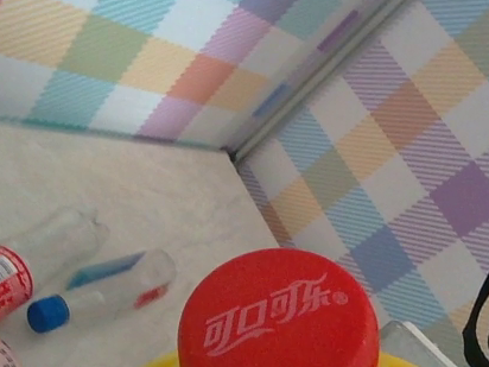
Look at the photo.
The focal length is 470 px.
If a tape measure were stretched from the red cap @ (279, 329) to the bottle @ (110, 288), which way would it unroll in the image, left or right?
Left.

If your backpack had only a little room left, which would be harder to squeeze in: the red cap @ (279, 329) or the bottle @ (110, 288)?
The bottle.

If the bottle @ (110, 288) tows the red cap @ (279, 329) behind it, which way is the pair heading in the image, right or left?
Left.

A shout from the camera bounces off each object. Which of the red cap @ (279, 329) or the bottle @ (110, 288) sends its echo back slower?
The bottle.

Suppose scene points in front of the lens get negative z values. Which object's z is the minimum of the two, the red cap @ (279, 329) or the bottle @ (110, 288)?
The bottle.

Two boxes are each made to snugly fit one item, the bottle @ (110, 288) or the red cap @ (279, 329). Which box is made for the bottle @ (110, 288), the smaller box or the bigger box?
The bigger box.

